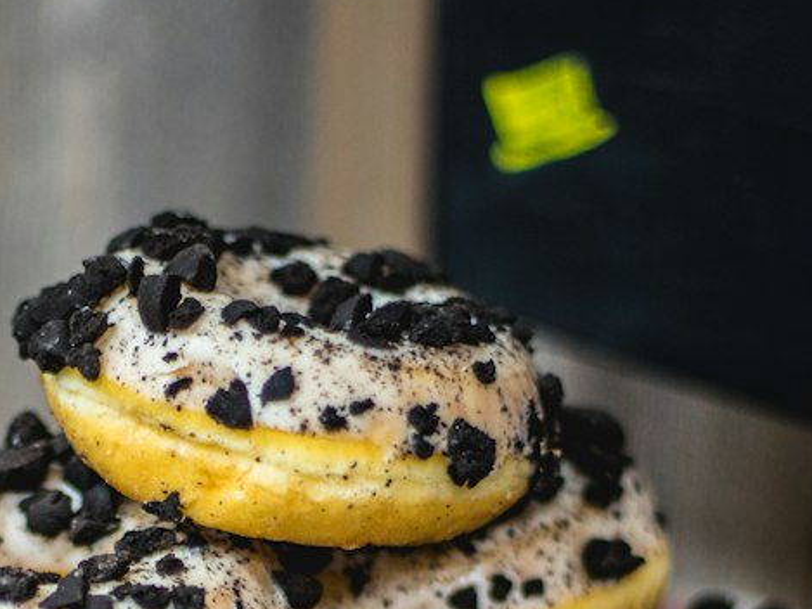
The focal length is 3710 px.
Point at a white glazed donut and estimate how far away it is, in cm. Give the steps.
Position in the image: (286, 381)
Endpoints: (16, 324), (541, 438)
Apparent size = sqrt((541 - 16)^2 + (438 - 324)^2) = 537 px
Real size: about 8.9 cm
Distance from the camera = focal length * real size / apparent size = 3710 * 8.9 / 537 = 61.5 cm
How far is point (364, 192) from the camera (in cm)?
83.3
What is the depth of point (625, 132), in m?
0.758
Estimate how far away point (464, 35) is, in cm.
79.2
